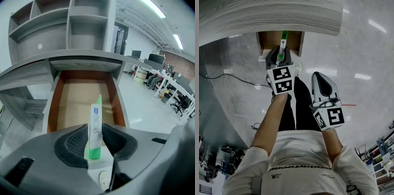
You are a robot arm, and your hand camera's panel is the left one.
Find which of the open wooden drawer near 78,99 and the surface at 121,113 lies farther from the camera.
The open wooden drawer near 78,99
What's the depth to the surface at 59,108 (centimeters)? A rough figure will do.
16 centimeters
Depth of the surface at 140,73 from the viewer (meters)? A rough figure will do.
1.99 meters
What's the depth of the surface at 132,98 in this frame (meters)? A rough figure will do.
1.23 meters
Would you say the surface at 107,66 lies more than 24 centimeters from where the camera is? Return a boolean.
False
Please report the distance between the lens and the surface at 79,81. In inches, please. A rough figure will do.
9 inches
